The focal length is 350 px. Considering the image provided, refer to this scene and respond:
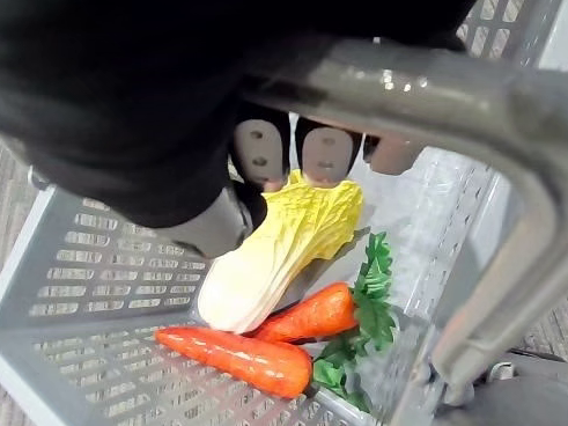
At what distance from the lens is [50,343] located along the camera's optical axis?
10.12 inches

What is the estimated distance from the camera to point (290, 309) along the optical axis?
1.116 feet

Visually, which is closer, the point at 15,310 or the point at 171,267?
the point at 15,310

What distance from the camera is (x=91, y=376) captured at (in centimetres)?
24.4

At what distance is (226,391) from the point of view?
0.284 meters

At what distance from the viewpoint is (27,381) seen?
8.54 inches

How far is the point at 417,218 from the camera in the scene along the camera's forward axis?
1.108ft

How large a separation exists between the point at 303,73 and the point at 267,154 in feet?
0.115

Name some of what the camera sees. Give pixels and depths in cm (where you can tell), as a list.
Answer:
- metal handle [430, 107]: 5.5 cm
- pale yellow napa cabbage [274, 258]

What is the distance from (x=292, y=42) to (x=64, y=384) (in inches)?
10.48

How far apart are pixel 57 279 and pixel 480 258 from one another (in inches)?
11.32

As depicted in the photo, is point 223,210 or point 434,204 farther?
point 434,204

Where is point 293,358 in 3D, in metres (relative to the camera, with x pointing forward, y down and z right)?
(0.298, 0.123, 0.008)

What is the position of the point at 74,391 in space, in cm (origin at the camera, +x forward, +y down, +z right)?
(22.7, 11.8, -13.8)

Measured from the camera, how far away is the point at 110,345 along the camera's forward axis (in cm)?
28.3

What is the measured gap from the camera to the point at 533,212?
6.3 centimetres

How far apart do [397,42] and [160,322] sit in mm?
343
